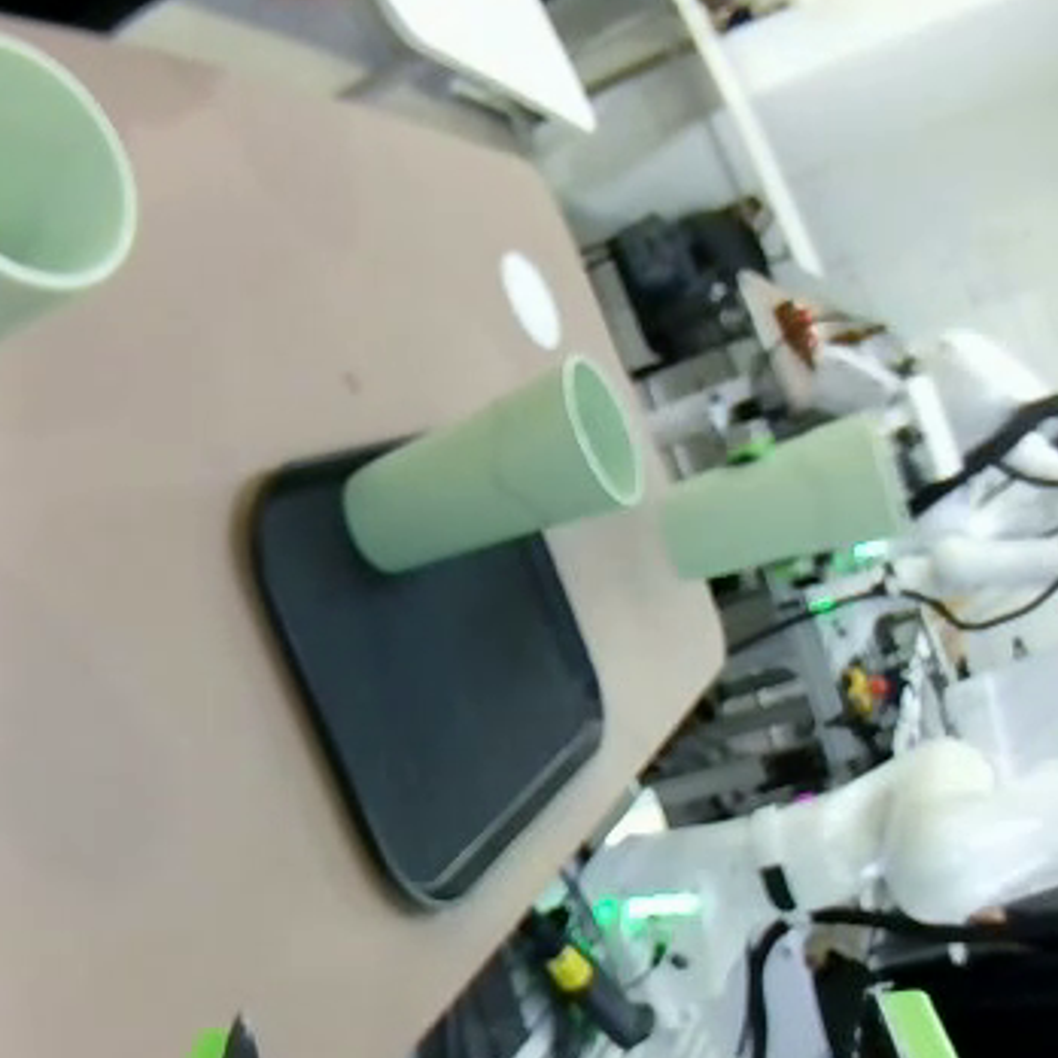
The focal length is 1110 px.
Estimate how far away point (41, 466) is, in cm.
45.5
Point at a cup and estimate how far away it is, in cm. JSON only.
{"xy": [548, 454], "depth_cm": 56.3}
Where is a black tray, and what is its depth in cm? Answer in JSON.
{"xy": [445, 676], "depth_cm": 69.5}
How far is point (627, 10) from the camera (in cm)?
347.7
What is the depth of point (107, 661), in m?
0.461
